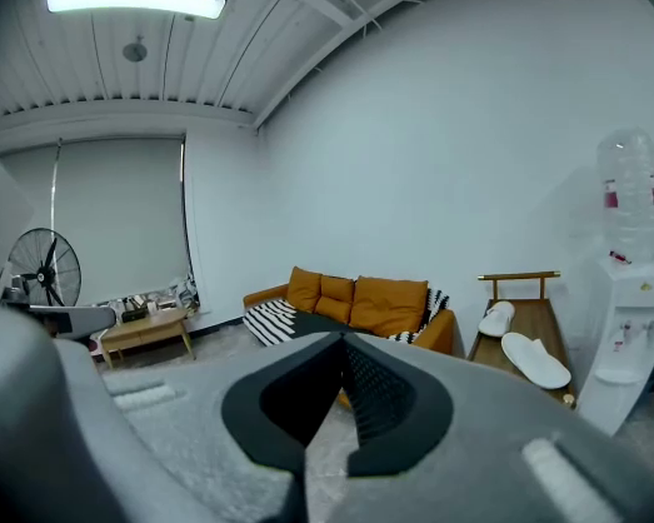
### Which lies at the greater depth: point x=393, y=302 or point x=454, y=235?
point x=393, y=302

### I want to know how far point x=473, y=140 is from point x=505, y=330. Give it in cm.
approximately 92.1 cm

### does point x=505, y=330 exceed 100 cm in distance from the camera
no

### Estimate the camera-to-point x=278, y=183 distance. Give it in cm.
approximately 217.3 cm

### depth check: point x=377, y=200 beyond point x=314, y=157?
no

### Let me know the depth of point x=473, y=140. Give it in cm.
approximately 70.1 cm

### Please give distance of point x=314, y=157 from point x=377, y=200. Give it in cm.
approximately 82.5 cm

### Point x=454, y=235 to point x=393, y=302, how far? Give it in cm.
approximately 52.0 cm

